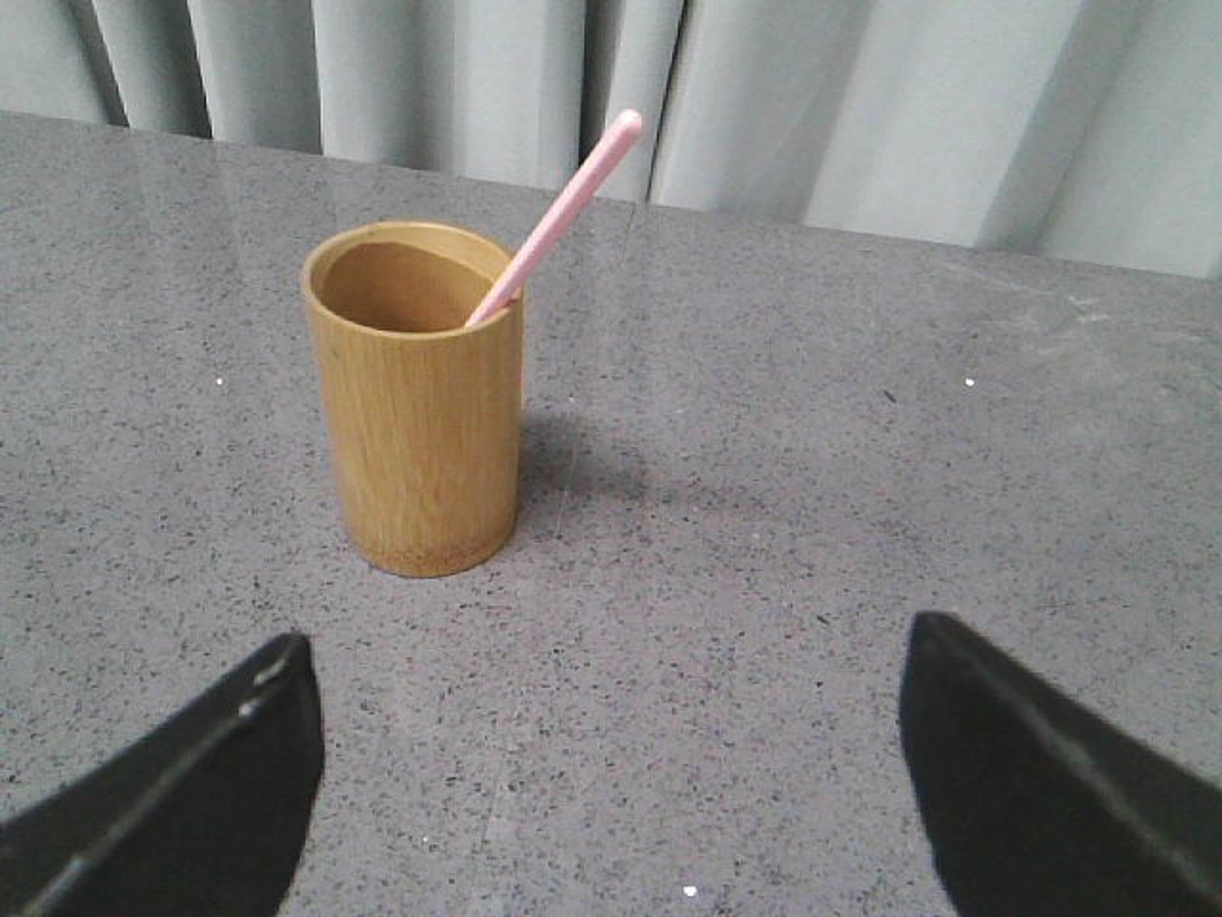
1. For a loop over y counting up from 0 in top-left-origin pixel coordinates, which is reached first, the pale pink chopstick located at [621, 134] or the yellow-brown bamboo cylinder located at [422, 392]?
the pale pink chopstick
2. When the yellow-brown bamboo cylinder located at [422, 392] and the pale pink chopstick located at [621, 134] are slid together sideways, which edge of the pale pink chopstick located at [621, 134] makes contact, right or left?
left
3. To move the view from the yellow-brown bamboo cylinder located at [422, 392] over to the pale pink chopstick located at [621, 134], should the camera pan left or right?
right
